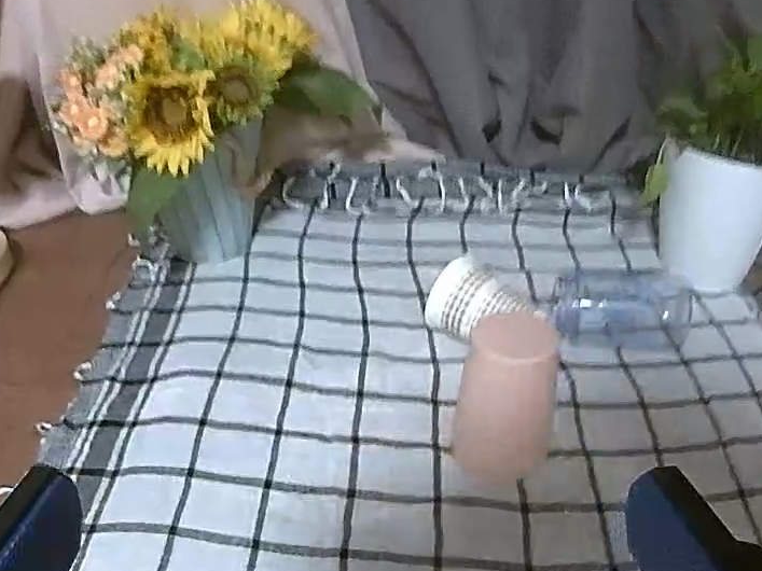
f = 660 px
Input: I want a half-size crop that includes the pink cup near <501, 426>. Which half do I discard, left or right?
Output: left
Input: If the robot collected items in top-down order as shown in the photo, which of the white patterned cup near <466, 294> or the pink cup near <501, 426> would be collected earlier?
Output: the white patterned cup
Input: Between saying the pink cup near <501, 426> is on the photo's right and saying it is on the photo's left, which is the mistake, the second or the first?
Output: the second
Input: Tapping the white plant pot near <717, 207> on its right edge sends it which way, away from the centre or toward the centre of the image?
Output: toward the centre
